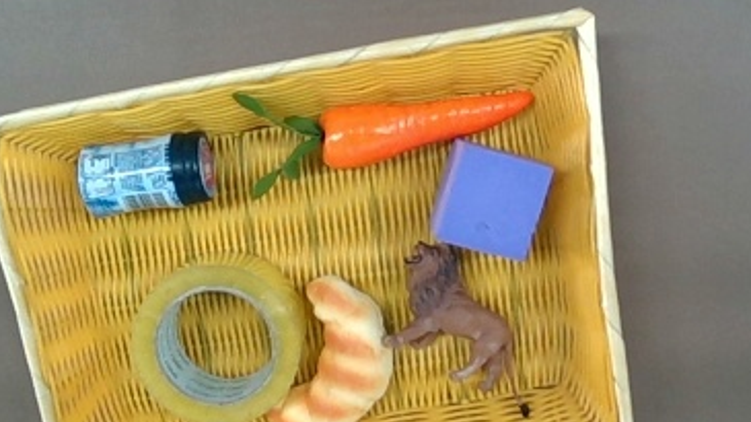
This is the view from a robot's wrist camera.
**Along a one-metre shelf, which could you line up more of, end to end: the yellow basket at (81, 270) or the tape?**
The tape

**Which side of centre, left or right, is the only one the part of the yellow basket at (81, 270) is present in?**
Left

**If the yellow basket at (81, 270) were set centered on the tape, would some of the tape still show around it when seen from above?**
No

